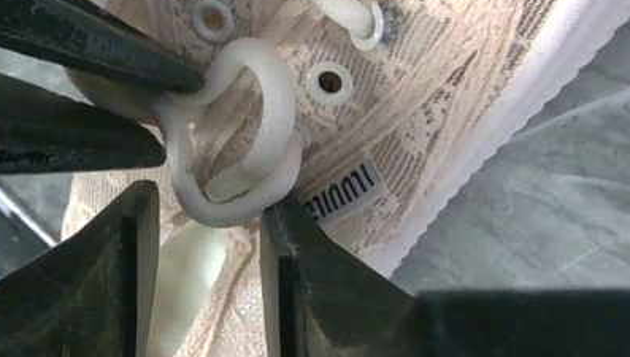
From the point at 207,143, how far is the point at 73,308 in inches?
2.18

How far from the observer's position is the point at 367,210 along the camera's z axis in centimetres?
13.3

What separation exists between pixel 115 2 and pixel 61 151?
0.039 m

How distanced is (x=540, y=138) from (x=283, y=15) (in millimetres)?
75

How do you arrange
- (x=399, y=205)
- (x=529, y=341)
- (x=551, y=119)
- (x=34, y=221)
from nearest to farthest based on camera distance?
(x=529, y=341) < (x=399, y=205) < (x=551, y=119) < (x=34, y=221)

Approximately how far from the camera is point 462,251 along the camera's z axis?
19.1 centimetres

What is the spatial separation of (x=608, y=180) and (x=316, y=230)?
0.265ft

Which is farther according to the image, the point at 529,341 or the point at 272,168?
the point at 272,168

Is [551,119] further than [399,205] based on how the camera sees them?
Yes

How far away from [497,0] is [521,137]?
0.066 meters

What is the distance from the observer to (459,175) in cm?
13.1

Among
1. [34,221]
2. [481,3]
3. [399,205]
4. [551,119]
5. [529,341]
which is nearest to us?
[529,341]

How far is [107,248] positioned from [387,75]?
54 mm

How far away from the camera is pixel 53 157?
10.8 centimetres

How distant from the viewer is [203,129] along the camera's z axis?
0.131m

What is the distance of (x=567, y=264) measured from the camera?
0.582 feet

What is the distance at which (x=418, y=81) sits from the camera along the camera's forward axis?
0.116 m

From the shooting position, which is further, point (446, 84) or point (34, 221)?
point (34, 221)

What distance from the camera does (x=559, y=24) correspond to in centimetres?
10.7

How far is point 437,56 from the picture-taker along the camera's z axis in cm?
11.3

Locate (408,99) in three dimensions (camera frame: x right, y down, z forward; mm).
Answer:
(15, -14, 118)

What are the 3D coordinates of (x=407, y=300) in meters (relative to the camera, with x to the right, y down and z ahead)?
(0.011, 0.014, 0.085)

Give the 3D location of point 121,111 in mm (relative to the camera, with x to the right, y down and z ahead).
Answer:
(-38, -13, 132)
